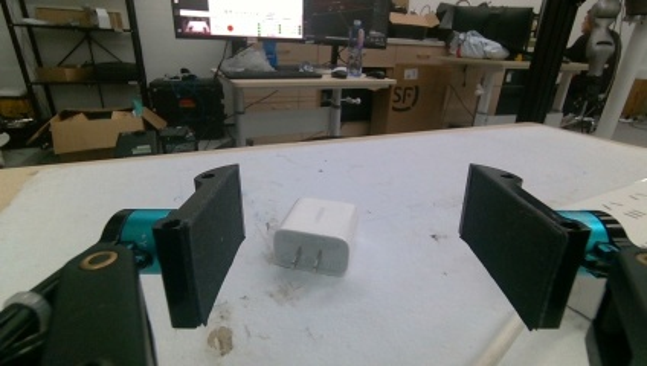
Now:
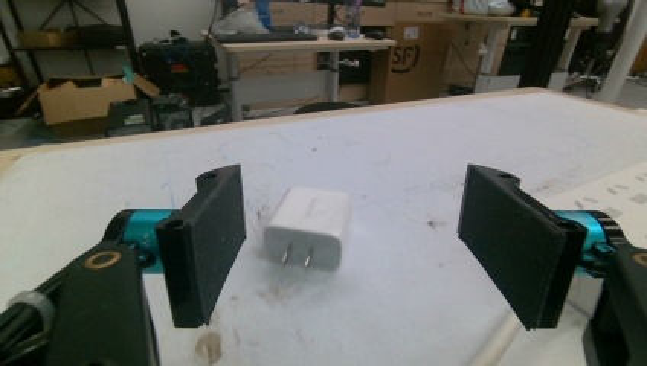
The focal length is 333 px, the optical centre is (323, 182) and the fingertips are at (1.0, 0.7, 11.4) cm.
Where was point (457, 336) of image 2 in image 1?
[461, 335]
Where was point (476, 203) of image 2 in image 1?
[478, 203]
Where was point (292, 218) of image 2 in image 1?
[301, 223]
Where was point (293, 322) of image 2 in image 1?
[302, 320]
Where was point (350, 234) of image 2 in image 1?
[356, 243]
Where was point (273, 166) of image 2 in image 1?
[281, 184]
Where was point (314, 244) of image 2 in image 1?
[323, 247]
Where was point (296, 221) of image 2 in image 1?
[305, 226]
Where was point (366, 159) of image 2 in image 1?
[371, 180]
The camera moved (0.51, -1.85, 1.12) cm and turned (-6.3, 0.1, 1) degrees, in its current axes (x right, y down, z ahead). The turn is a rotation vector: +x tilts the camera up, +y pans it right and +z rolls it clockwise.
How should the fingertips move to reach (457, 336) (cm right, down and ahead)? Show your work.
Same point in image 1: (461, 335)
Lens distortion: small
Corrected for the turn = (461, 335) rotated by (6.3, -0.1, -1) degrees = (457, 290)
Disparity in y = 290 - 336 = -46 px
Pixels from centre = 290 - 182 = 108 px
Depth = (focal length * move down - pixels from centre * move ahead) / disparity = (333 * (-1.85) - 108 * 1.12) / (-46) = (-616.05 - 120.96) / (-46) = -737.01 / (-46) = 16.0 cm
Right of the camera = (x - centre x) * depth / focal length = (457 - 323) * 16.0 / 333 = 6.4 cm
Down from the camera = (y - centre y) * depth / focal length = (336 - 182) * 16.0 / 333 = 7.4 cm
From the fingertips = (right, down, depth) - fingertips = (6.4, 7.4, 16.0) - (1.0, 0.7, 11.4) = (5.4, 6.7, 4.6) cm
Is that point where the fingertips would close? no
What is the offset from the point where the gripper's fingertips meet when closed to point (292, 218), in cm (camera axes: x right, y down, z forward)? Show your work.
Same point in image 1: (301, 223)
Lens distortion: small
Corrected for the turn = (301, 223) rotated by (6.3, -0.1, -1) degrees = (301, 187)
Disparity in y = 187 - 218 = -31 px
Pixels from centre = 187 - 182 = 5 px
Depth = (focal length * move down - pixels from centre * move ahead) / disparity = (333 * (-1.85) - 5 * 1.12) / (-31) = (-616.05 - 5.6) / (-31) = -621.65 / (-31) = 20.1 cm
Right of the camera = (x - centre x) * depth / focal length = (292 - 323) * 20.1 / 333 = -1.9 cm
Down from the camera = (y - centre y) * depth / focal length = (218 - 182) * 20.1 / 333 = 2.2 cm
From the fingertips = (right, down, depth) - fingertips = (-1.9, 2.2, 20.1) - (1.0, 0.7, 11.4) = (-2.9, 1.5, 8.7) cm
Is that point where the fingertips would close? no
